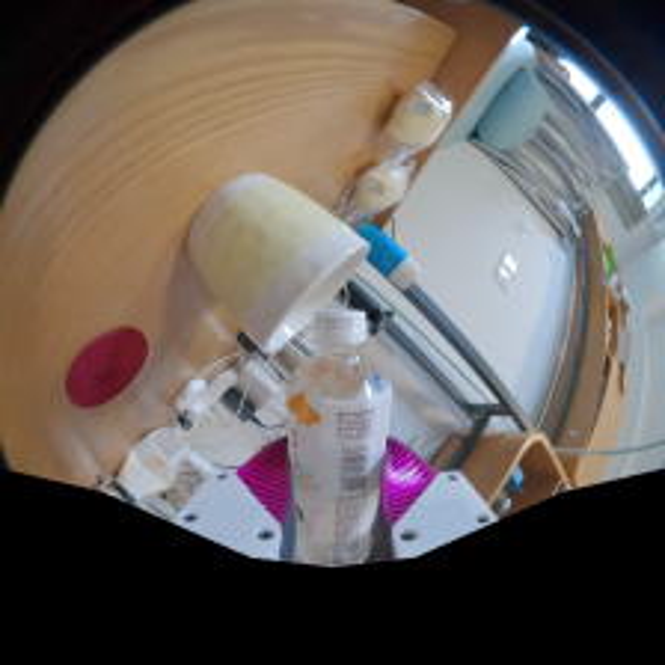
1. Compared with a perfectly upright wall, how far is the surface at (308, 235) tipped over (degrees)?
about 3°
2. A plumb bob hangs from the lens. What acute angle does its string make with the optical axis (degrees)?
about 89°
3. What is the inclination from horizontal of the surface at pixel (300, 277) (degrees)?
about 89°
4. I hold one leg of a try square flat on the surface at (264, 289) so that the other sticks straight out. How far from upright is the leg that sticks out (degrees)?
about 85°
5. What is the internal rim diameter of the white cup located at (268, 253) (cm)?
about 8 centimeters
